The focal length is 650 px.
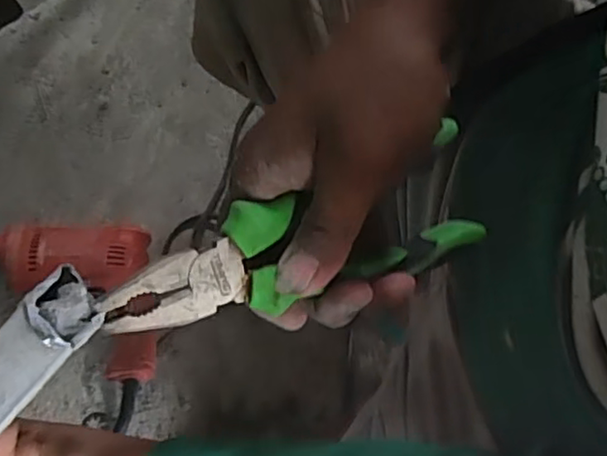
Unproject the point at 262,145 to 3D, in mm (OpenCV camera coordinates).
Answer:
(-17, -34, 268)

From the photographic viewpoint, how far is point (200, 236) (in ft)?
2.460

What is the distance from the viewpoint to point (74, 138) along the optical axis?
0.774 m

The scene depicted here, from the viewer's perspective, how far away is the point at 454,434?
1.210 feet

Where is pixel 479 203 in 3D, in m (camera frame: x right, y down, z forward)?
(0.094, -0.013, 0.352)

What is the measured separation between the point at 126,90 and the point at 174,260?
1.944 feet

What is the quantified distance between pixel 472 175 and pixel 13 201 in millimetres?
576

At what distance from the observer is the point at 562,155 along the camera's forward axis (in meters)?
0.311

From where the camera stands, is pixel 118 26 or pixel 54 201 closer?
pixel 54 201

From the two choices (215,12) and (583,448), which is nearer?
(583,448)

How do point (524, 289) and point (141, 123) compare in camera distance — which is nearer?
point (524, 289)

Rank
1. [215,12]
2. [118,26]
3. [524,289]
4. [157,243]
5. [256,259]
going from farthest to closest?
[118,26] → [157,243] → [215,12] → [524,289] → [256,259]

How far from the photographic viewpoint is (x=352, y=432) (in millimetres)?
414

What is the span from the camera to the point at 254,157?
27.0cm

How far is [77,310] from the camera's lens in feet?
0.800

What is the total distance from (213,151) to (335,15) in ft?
1.284

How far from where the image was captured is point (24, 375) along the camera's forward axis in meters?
0.231

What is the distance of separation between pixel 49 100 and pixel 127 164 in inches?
5.54

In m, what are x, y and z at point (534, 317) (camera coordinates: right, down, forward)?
(0.108, 0.042, 0.309)

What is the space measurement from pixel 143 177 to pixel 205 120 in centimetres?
10.5

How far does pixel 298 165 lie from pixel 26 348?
0.125 metres

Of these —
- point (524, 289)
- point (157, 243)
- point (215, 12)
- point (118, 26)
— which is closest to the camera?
point (524, 289)

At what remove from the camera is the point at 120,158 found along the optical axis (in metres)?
0.765
